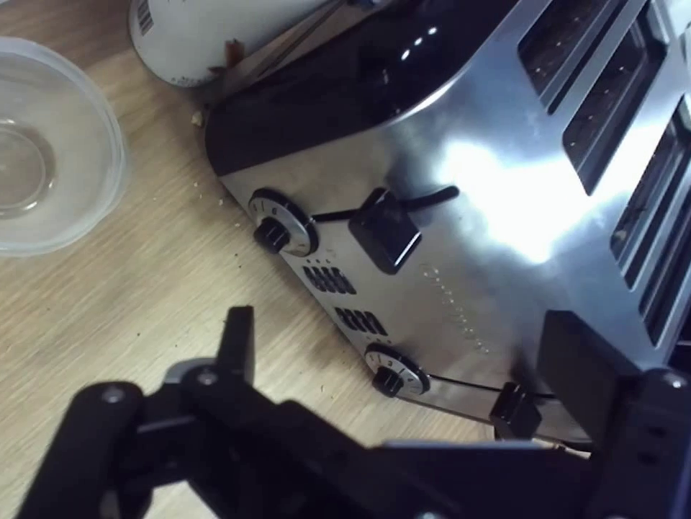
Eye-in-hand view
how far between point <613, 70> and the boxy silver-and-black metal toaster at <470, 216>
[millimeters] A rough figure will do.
Approximately 154 mm.
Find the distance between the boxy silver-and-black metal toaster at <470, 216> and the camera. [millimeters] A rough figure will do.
It's 230 mm away.
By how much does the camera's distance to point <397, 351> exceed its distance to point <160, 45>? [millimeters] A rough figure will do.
67 mm, approximately.
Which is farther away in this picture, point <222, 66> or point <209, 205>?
Farther: point <209, 205>
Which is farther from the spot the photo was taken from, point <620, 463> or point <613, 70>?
Point <613, 70> is deeper.
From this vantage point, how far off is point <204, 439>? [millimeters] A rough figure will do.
Its depth is about 111 mm.
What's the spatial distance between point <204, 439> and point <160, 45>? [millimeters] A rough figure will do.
Around 246 mm.
